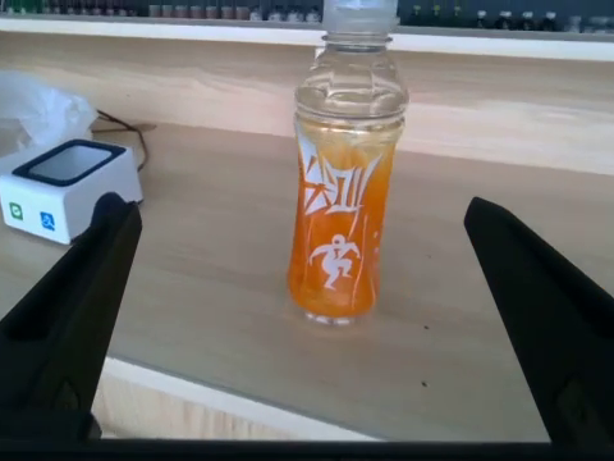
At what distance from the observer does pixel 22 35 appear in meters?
0.75

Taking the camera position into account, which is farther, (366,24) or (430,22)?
(430,22)

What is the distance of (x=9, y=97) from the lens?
24.37 inches

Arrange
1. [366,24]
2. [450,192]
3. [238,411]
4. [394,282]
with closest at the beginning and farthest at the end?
[366,24], [238,411], [394,282], [450,192]

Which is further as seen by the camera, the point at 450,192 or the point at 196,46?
the point at 196,46

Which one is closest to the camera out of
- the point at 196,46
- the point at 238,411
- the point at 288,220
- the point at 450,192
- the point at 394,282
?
the point at 238,411

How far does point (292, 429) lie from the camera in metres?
0.25

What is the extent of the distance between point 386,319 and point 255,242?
153 millimetres

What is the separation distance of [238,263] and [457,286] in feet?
0.63

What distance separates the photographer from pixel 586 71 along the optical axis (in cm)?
54.3

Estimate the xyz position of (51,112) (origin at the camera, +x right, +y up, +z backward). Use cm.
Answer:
(-39.2, 18.3, -62.0)

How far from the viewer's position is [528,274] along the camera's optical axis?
0.10 m

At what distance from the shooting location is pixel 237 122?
0.72 m

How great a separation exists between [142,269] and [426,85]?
17.82 inches

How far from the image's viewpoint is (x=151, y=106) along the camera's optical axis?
75.4cm

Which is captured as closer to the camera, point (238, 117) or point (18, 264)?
point (18, 264)

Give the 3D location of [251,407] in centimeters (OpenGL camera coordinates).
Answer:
(-3.4, -11.0, -25.9)

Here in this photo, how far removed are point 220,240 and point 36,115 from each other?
0.44m

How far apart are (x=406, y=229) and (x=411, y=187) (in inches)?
4.29

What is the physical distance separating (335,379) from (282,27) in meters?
0.45

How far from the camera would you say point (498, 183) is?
54.8cm

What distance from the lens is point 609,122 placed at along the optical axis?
56.0 centimetres

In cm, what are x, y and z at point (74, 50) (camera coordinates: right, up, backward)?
(-42.6, 33.1, -74.2)
